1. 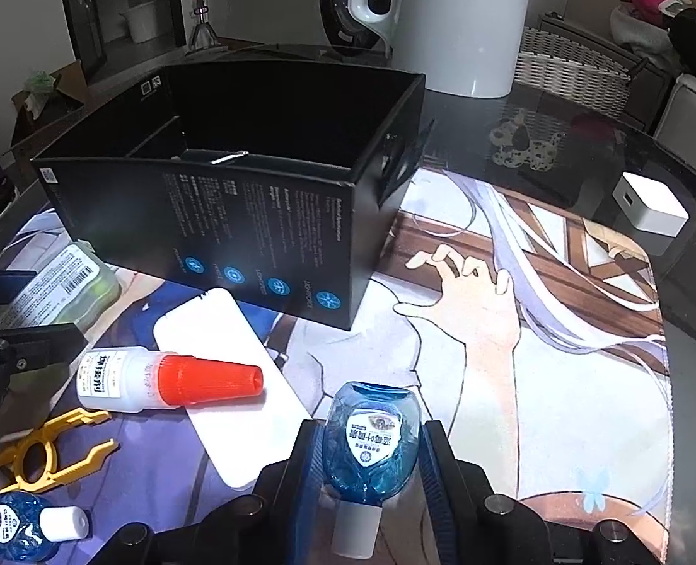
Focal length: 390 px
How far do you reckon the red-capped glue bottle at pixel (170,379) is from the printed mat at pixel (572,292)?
~19.4 cm

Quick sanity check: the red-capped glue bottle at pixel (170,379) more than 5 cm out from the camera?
yep

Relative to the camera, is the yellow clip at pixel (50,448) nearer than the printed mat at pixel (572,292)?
yep

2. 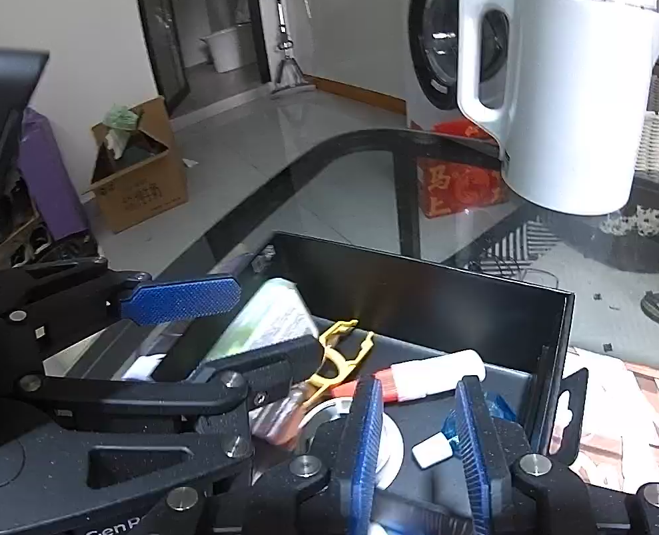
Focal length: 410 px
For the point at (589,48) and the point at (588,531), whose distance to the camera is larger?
the point at (589,48)

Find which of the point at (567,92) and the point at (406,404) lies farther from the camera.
the point at (567,92)

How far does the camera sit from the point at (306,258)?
~25.2 cm

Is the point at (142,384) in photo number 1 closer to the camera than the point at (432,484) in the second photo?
yep

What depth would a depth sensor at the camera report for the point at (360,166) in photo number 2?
~48.8 cm

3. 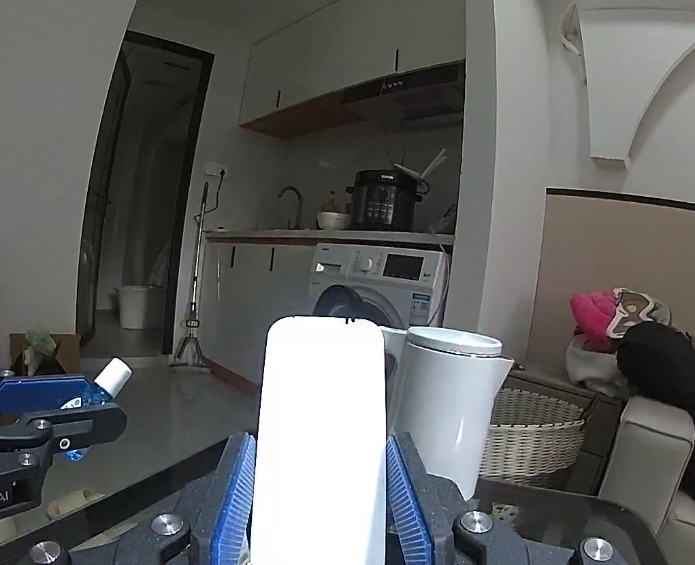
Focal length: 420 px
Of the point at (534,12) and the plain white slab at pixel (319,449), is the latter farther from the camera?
nope

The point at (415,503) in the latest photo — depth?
~8.6 cm

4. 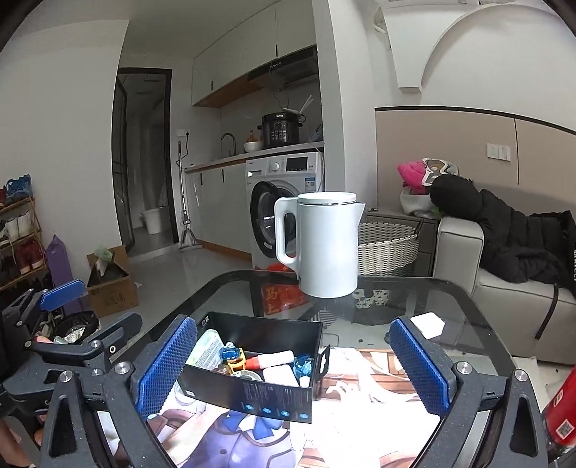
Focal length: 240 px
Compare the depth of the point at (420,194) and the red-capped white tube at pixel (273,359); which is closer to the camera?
the red-capped white tube at pixel (273,359)

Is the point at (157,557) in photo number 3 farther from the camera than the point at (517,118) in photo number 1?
nope

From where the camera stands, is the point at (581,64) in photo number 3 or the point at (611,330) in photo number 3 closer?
the point at (611,330) in photo number 3

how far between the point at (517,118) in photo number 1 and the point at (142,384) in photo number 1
~37.5 cm

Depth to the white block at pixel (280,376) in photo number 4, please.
~28.2 cm

